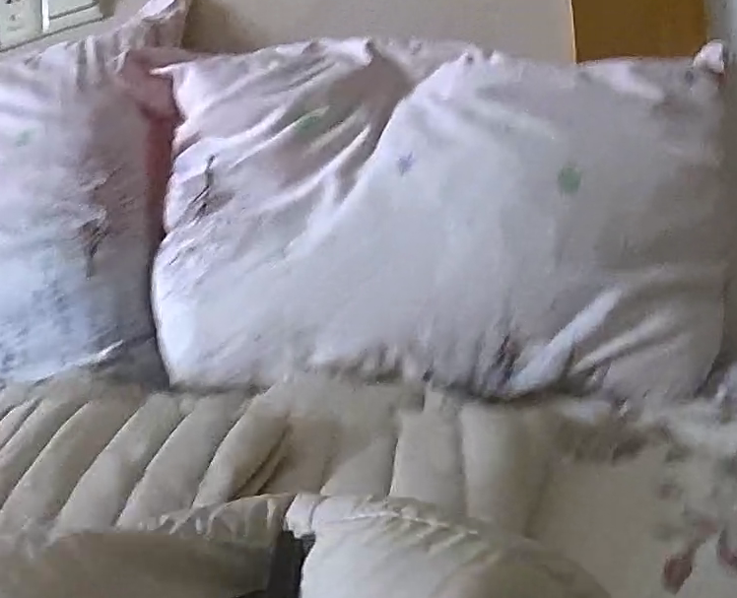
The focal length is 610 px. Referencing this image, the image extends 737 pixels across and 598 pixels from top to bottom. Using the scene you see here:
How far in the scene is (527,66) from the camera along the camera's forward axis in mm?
506

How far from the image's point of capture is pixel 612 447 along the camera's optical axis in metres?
0.425

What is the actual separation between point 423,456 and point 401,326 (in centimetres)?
12.6

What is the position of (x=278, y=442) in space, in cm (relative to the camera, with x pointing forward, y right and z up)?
(40.5, -6.2, -9.9)

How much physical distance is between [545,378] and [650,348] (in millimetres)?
101

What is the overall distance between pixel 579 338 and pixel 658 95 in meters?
0.244

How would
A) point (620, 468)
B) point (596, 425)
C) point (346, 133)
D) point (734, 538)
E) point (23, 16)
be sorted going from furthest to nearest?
point (23, 16)
point (346, 133)
point (596, 425)
point (620, 468)
point (734, 538)

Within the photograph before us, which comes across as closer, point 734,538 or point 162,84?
point 734,538

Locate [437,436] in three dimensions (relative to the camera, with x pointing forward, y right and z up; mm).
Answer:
(427, 51, -99)

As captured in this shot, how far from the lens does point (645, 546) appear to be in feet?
1.011

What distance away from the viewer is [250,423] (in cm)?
42.4

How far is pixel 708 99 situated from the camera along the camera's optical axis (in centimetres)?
50.8

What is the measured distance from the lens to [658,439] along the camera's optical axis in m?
0.431

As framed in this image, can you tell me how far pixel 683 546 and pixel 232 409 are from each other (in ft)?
1.153

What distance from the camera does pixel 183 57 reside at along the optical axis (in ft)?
1.917

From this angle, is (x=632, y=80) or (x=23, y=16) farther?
(x=23, y=16)

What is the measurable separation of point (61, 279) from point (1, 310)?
86 mm

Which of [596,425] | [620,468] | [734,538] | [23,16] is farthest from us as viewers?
[23,16]

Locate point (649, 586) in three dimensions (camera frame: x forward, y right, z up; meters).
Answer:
(0.274, 0.155, -0.148)

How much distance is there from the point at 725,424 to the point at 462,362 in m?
0.240

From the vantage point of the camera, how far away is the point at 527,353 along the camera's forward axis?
494mm

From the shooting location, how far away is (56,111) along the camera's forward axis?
1.809ft

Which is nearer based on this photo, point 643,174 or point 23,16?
point 643,174
